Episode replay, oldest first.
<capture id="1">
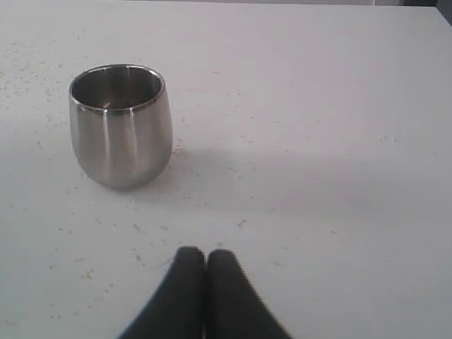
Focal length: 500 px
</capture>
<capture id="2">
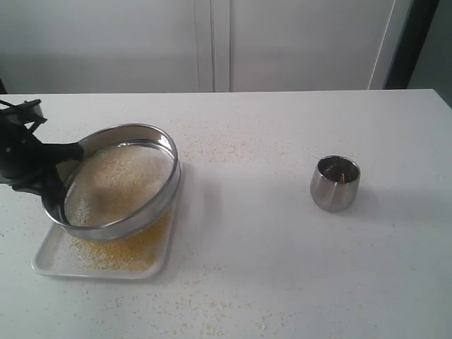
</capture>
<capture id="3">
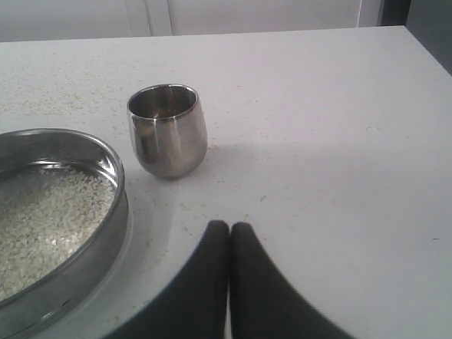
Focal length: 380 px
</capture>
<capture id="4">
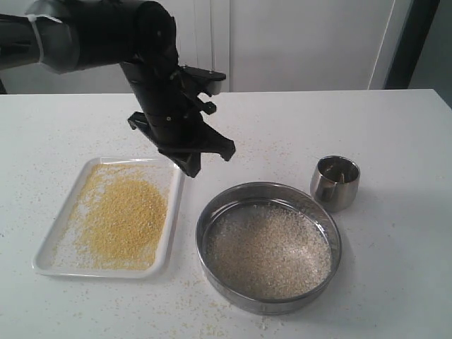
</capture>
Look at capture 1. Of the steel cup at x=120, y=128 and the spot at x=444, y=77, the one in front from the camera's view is the steel cup at x=120, y=128.
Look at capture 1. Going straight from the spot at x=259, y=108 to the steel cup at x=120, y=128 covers 17.7 centimetres.
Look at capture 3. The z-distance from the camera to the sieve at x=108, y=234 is 29.4 centimetres.
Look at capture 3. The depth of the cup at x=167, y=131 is 35.0 centimetres.
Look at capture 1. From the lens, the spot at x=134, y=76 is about 38.8 centimetres away.
